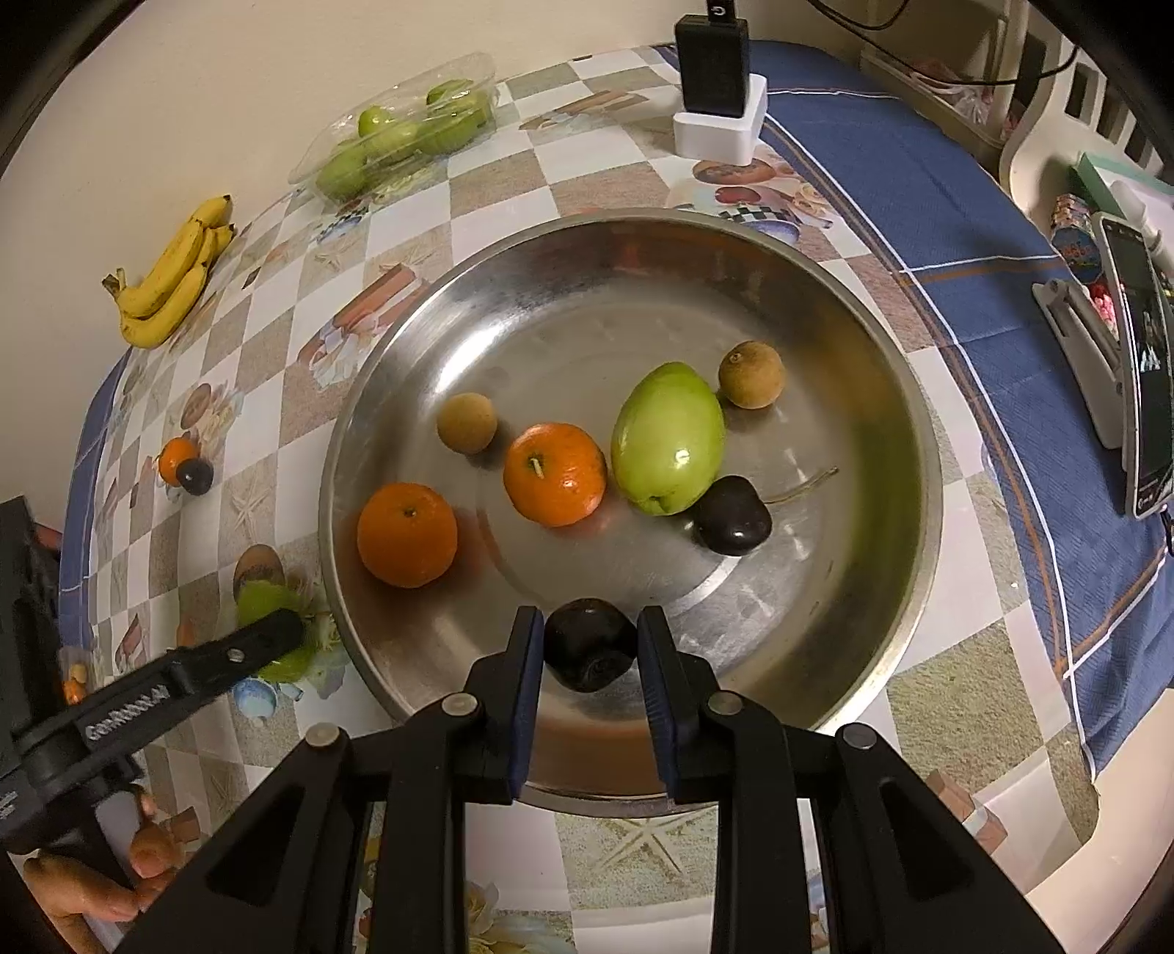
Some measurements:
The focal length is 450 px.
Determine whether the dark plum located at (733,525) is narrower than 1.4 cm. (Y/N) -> N.
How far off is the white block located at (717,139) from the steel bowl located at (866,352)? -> About 17 cm.
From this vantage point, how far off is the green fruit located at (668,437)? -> About 14 cm.
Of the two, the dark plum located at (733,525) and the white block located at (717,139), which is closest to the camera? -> The dark plum.
